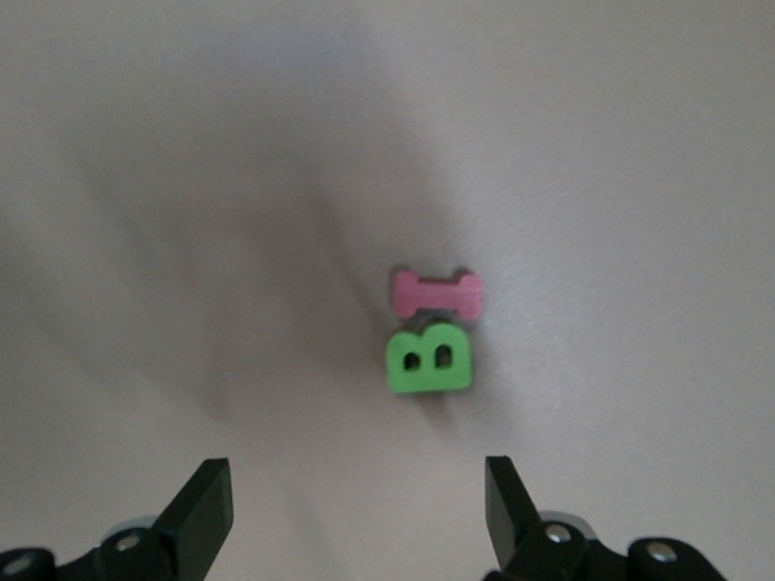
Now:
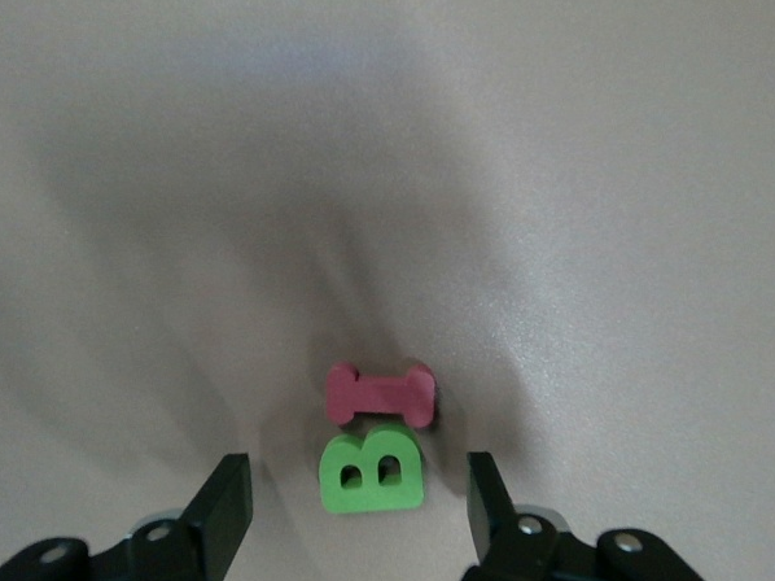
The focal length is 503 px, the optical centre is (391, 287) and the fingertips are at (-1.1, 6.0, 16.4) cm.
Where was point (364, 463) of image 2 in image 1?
[423, 350]
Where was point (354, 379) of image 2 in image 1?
[415, 283]
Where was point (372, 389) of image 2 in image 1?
[430, 291]
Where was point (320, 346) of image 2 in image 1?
[386, 256]
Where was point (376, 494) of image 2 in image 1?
[432, 377]
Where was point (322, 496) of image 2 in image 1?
[387, 377]
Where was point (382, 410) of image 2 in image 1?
[439, 307]
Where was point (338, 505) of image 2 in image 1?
[401, 385]
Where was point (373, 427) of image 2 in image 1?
[432, 320]
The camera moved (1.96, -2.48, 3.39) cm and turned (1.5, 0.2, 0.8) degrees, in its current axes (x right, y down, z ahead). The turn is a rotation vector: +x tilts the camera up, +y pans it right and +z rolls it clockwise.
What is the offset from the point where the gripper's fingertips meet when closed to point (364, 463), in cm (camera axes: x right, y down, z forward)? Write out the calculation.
Same point in image 1: (423, 350)
Lens distortion: small
Corrected for the turn = (423, 350) rotated by (-1.5, -0.2, -0.8) degrees = (422, 363)
Shift in y = 363 - 463 = -100 px
Pixels from centre = 363 - 287 = 76 px
Depth = (focal length × move down - pixels from centre × move ahead) / shift = (503 × (-2.48) - 76 × 3.39) / (-100) = (-1247.44 - 257.64) / (-100) = -1505.08 / (-100) = 15.1 cm
Right of the camera = (x - centre x) × depth / focal length = (364 - 391) × 15.1 / 503 = -0.8 cm
Down from the camera = (y - centre y) × depth / focal length = (463 - 287) × 15.1 / 503 = 5.3 cm
From the fingertips = (right, down, depth) - fingertips = (-0.8, 5.3, 15.1) - (-1.1, 6.0, 16.4) = (0.3, -0.7, -1.3) cm
Between the fingers? yes
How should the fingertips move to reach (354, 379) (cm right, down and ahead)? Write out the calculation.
Same point in image 1: (415, 283)
Lens distortion: small
Corrected for the turn = (415, 283) rotated by (-1.5, -0.2, -0.8) degrees = (413, 296)
Shift in y = 296 - 379 = -83 px
Pixels from centre = 296 - 287 = 9 px
Depth = (focal length × move down - pixels from centre × move ahead) / shift = (503 × (-2.48) - 9 × 3.39) / (-83) = (-1247.44 - 30.51) / (-83) = -1277.95 / (-83) = 15.4 cm
Right of the camera = (x - centre x) × depth / focal length = (354 - 391) × 15.4 / 503 = -1.1 cm
Down from the camera = (y - centre y) × depth / focal length = (379 - 287) × 15.4 / 503 = 2.8 cm
From the fingertips = (right, down, depth) - fingertips = (-1.1, 2.8, 15.4) - (-1.1, 6.0, 16.4) = (0.0, -3.2, -1.0) cm
Between the fingers? no
